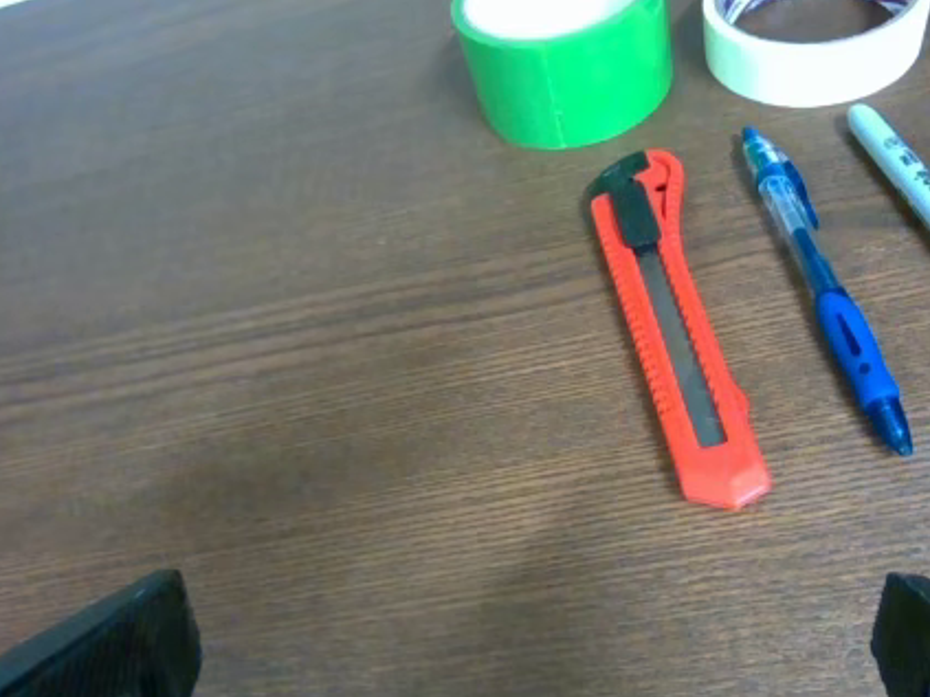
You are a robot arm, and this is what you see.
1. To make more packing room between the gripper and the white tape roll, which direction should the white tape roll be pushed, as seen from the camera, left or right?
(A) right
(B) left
A
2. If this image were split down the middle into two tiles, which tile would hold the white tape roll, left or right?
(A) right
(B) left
A
